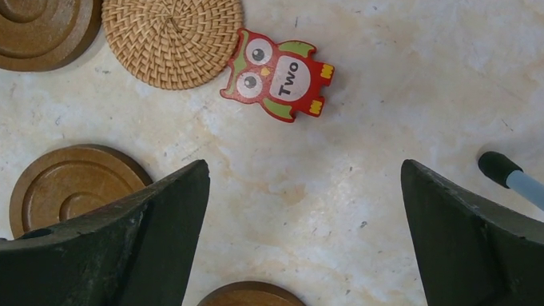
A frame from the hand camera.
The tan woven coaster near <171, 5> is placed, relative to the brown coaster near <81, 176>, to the right in this shot.
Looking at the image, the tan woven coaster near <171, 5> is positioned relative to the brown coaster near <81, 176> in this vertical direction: up.
